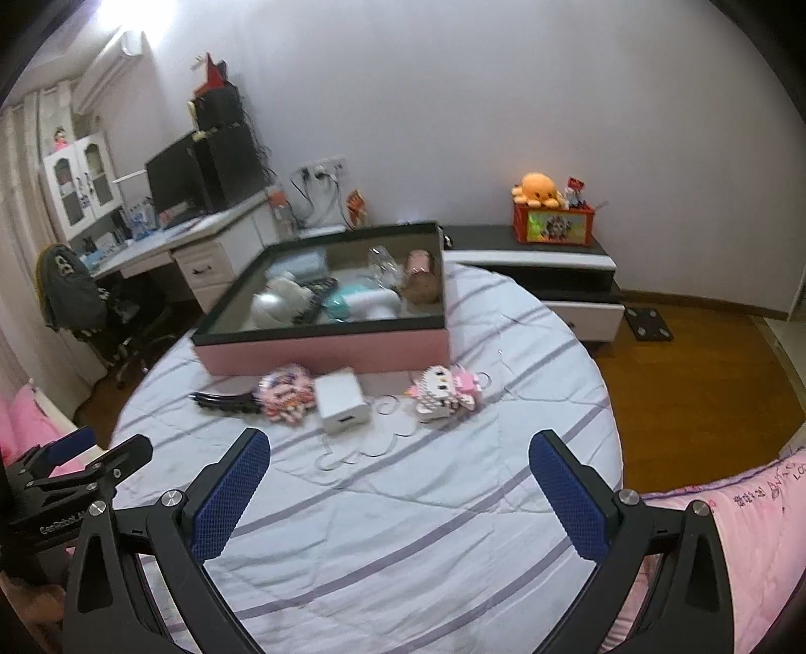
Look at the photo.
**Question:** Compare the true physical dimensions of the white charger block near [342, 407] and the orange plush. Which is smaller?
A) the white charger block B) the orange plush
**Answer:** A)

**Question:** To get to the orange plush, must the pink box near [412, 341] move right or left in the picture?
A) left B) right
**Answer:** B)

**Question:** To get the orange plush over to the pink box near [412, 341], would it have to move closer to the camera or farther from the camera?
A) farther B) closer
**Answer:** B)

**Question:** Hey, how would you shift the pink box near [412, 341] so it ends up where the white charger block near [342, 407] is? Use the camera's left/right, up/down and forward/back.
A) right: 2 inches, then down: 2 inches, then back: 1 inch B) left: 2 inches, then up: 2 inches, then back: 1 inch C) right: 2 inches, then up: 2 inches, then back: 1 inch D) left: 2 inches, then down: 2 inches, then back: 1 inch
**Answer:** D)

